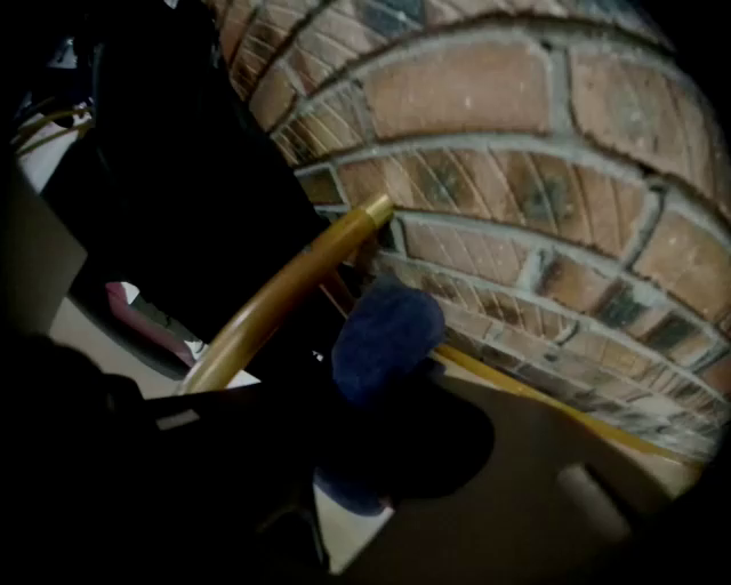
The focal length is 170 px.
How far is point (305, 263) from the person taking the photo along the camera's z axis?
0.309 feet

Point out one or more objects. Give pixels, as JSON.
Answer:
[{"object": "red brick wall", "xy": [514, 138]}]

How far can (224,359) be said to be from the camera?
0.08 metres

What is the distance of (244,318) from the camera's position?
82mm

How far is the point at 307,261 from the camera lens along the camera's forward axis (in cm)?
9.5

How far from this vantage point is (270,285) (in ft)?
0.30

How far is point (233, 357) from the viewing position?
79 millimetres
